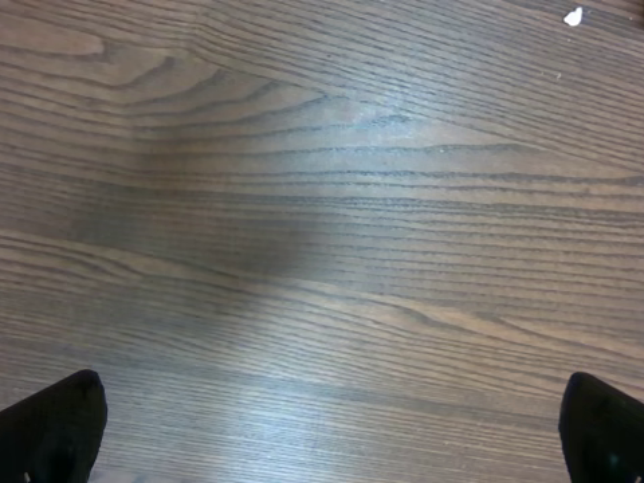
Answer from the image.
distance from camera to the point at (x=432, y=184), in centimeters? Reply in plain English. The distance between the lens and the point at (x=432, y=184) is 28.9cm.
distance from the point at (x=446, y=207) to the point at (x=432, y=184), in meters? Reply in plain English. The point at (x=446, y=207) and the point at (x=432, y=184) sit about 0.018m from each other.
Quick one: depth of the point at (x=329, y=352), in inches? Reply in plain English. The camera is separated from the point at (x=329, y=352) by 12.0in.
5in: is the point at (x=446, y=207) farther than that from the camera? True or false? true
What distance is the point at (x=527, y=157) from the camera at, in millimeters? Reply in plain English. Along the camera's viewing axis, the point at (x=527, y=157) is 291mm out.
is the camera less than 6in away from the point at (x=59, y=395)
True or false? true
